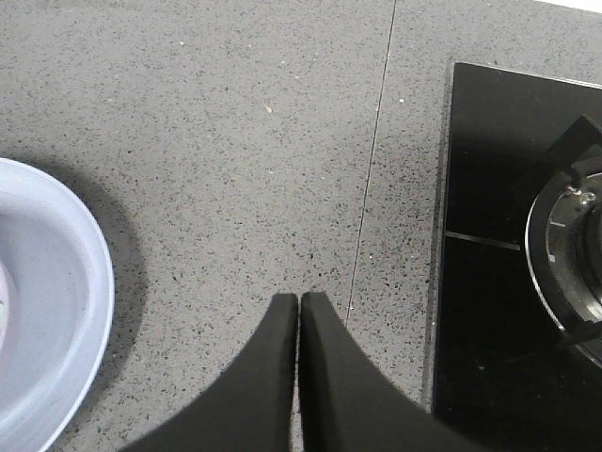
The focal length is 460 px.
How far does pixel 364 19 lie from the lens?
45.0cm

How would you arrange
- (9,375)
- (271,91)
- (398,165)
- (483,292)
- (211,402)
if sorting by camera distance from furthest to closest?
(271,91), (398,165), (483,292), (9,375), (211,402)

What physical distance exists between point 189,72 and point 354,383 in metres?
0.38

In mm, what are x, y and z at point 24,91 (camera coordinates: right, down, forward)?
(-229, -99, 383)

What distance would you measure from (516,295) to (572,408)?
0.08m

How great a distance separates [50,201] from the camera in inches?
12.45

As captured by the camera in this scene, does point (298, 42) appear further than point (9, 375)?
Yes

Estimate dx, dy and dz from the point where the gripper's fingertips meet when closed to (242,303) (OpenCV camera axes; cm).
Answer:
(-4.2, 3.3, 19.7)

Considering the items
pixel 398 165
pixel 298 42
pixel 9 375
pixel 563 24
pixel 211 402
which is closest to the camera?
pixel 211 402

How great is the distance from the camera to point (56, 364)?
28.4 centimetres

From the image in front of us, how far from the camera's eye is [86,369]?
0.27 meters

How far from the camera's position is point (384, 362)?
1.008ft

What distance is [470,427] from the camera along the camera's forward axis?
290mm

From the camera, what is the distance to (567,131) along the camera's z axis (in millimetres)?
345

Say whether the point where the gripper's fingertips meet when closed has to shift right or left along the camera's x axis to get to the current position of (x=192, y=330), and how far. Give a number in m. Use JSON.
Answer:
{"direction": "left", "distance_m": 0.073}

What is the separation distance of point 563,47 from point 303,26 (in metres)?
0.25

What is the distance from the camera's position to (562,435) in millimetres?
290

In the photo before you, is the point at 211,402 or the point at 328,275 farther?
the point at 328,275

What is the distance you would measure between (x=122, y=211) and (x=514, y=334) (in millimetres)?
288

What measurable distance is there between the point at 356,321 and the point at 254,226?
0.10 meters

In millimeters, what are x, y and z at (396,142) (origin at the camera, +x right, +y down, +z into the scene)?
(77, -58, 387)

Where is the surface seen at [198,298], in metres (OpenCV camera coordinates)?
(-0.072, 0.059, 0.317)

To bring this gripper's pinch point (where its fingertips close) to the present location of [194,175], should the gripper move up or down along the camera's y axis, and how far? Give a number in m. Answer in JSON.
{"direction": "up", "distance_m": 0.058}

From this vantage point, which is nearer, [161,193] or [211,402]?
[211,402]

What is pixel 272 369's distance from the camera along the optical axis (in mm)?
80

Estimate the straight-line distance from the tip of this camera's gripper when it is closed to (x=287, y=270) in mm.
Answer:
211

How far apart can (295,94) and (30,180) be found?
0.21 m
